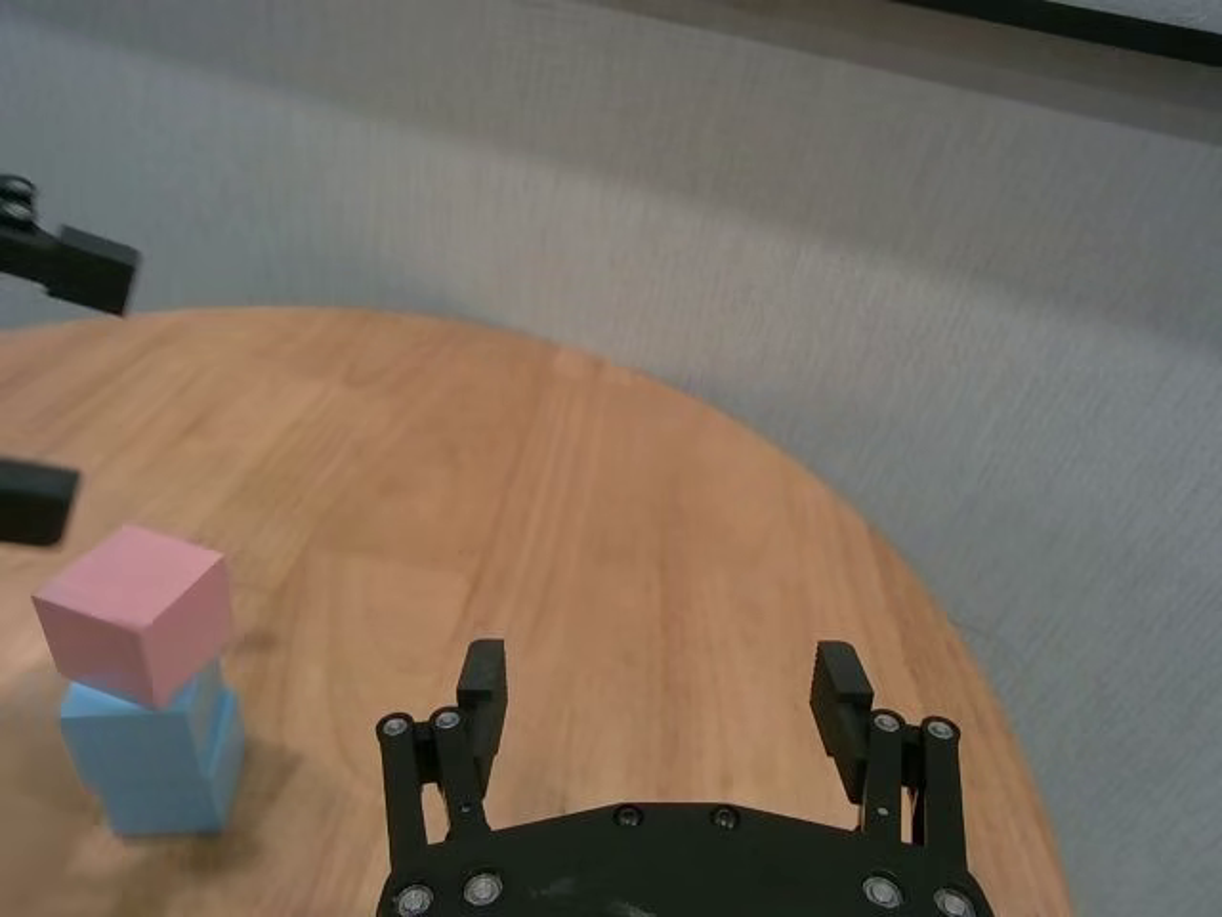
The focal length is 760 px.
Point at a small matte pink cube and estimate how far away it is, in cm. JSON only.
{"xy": [134, 616], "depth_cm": 17.7}
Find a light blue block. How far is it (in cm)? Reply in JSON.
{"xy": [125, 744], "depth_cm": 19.6}
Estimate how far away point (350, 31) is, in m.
0.473
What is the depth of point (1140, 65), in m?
0.350
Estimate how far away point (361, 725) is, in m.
0.265
